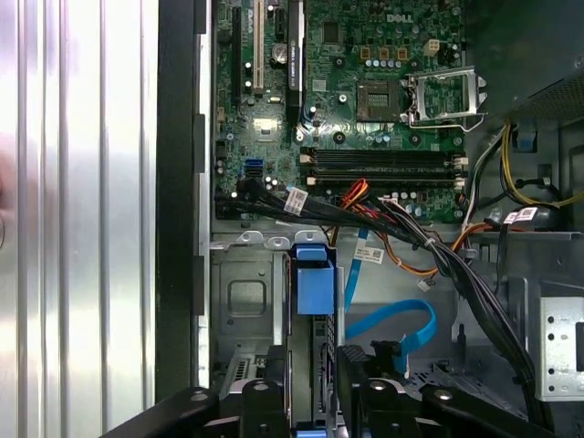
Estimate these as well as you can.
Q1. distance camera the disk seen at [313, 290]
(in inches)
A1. 8.2 in

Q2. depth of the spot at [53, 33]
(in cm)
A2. 36.0 cm

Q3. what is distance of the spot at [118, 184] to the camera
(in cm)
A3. 36.3 cm

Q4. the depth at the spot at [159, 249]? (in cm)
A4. 18.8 cm

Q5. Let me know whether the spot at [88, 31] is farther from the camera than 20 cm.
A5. yep

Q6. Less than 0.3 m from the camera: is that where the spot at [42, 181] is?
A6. nope

